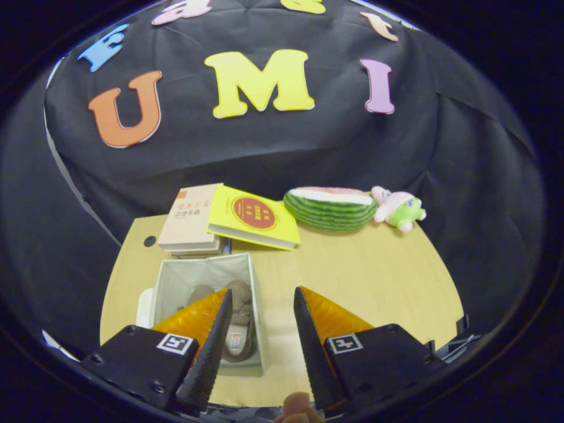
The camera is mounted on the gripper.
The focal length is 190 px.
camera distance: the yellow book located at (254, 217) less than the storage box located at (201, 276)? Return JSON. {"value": false}
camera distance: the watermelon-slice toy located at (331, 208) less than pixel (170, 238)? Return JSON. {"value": false}
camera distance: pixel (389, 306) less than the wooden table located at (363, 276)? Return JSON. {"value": true}
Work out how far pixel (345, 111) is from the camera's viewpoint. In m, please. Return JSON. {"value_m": 0.624}
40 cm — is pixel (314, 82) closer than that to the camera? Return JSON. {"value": false}
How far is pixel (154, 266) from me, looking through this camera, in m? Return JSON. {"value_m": 0.505}
